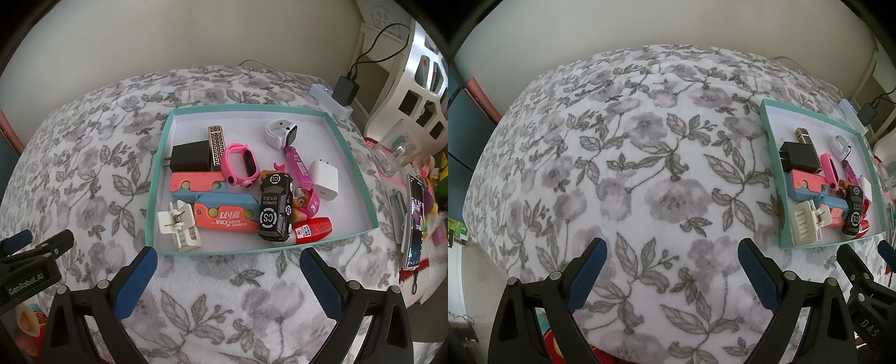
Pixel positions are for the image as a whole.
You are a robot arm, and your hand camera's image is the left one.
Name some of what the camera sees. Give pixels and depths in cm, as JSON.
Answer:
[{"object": "black toy car", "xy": [276, 208], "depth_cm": 15.8}, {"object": "white hair clip", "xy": [179, 227], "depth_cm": 15.6}, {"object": "black charger block", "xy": [190, 160], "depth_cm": 20.9}, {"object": "pink plastic wristwatch", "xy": [240, 165], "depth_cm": 23.7}, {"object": "shallow teal-rimmed cardboard tray", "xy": [162, 144], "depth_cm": 23.1}]

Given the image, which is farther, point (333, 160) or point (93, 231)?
point (333, 160)

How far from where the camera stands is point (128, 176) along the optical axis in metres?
0.237

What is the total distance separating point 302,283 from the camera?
168 millimetres

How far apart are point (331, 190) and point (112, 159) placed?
349mm

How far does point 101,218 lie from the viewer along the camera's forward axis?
20.6 centimetres

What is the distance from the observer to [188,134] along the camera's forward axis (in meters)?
0.269

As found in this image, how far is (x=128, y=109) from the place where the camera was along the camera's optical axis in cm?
31.7

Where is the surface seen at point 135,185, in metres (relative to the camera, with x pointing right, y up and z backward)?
(-0.136, 0.017, -0.230)

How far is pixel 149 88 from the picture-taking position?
36.1 centimetres

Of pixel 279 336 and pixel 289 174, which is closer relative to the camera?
pixel 279 336

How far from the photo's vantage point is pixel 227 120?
28.2 cm

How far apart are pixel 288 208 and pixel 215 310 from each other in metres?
0.134

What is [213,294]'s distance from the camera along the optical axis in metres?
0.166

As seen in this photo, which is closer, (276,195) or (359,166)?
(276,195)

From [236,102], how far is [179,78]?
0.208 meters

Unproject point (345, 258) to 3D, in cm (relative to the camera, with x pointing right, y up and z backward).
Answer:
(15.7, -8.1, -17.7)

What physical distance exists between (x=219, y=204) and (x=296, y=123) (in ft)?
0.742
